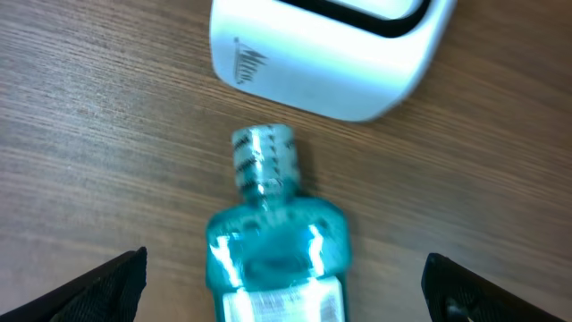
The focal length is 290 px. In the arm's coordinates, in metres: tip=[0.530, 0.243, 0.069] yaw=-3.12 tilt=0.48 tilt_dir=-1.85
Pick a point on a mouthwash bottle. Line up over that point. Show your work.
Mouthwash bottle: at (279, 250)
Where the gripper would land: (270, 237)
Error right in the image ~ 0.004 m
Error up in the image ~ -0.006 m
Image right, in the arm's axes = (cos(yaw), sin(yaw)) = (cos(-3.12), sin(-3.12)) = (-1.000, -0.022)
Image up, in the arm's axes = (-sin(yaw), cos(yaw)) = (0.022, -1.000)
Move = error right * image right + error up * image up = 0.004 * (-1.000, -0.022) + (-0.006) * (0.022, -1.000) = (-0.004, 0.006) m
Goal = tip + move = (0.530, 0.243) + (-0.004, 0.006) = (0.526, 0.249) m
Length of the move = sqrt((-0.004)**2 + 0.006**2) = 0.007 m
Already lined up (within 0.02 m)? 0.007 < 0.02, so yes
